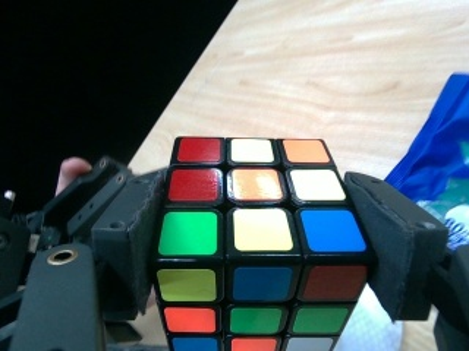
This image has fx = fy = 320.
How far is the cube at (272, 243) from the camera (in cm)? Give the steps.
True size ≈ 5.3 cm
Endpoints: (157, 243), (368, 243)
Apparent size = 368 − 157 = 211 px
Distance = focal length × true size / apparent size = 320 × 5.3 / 211 = 8.0 cm
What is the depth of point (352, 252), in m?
0.078
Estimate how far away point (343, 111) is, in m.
0.287
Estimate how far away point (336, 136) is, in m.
0.278
